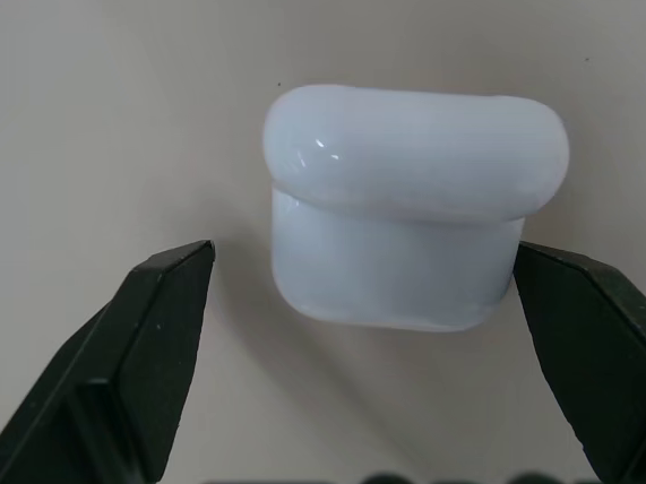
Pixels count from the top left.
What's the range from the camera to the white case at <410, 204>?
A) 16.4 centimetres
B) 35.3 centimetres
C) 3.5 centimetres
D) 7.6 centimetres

D

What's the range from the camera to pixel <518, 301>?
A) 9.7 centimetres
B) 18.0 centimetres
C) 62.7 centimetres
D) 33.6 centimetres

A

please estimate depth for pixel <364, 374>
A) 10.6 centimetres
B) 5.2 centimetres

A

